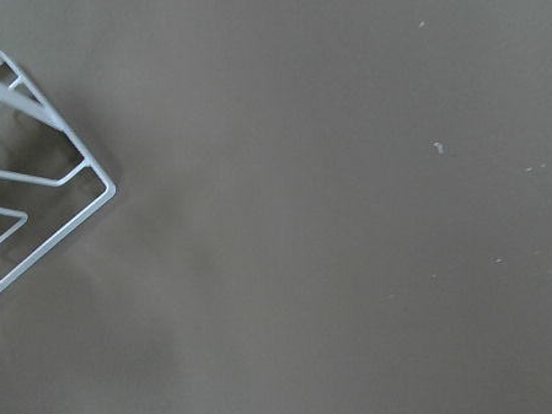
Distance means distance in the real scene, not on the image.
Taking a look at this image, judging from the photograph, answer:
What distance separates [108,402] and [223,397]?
0.263 ft

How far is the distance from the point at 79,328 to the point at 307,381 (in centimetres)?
16.4

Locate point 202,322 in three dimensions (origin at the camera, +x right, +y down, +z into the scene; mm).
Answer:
(-51, 80, 395)

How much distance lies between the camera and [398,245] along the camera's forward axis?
0.39m

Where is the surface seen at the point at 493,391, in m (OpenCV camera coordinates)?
(0.143, 0.121, 0.376)

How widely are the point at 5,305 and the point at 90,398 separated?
0.297 ft

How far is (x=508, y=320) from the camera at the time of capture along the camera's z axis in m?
0.38

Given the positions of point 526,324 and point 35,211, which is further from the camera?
point 35,211

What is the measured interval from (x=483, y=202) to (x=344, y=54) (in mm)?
140

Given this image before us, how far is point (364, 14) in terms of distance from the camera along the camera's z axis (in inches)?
15.91

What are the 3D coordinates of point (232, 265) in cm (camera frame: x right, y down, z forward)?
(-3.0, 4.1, 39.6)

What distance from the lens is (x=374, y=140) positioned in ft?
1.30

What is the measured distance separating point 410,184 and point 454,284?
0.07m

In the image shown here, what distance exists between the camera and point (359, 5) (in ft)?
1.33

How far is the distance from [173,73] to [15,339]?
22.1cm

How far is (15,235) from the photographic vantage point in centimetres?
40.8

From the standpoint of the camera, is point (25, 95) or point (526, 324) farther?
point (25, 95)

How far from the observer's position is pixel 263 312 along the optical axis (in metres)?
0.39

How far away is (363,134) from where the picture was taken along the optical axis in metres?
0.40

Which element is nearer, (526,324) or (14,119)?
(526,324)

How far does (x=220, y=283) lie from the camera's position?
0.40 m
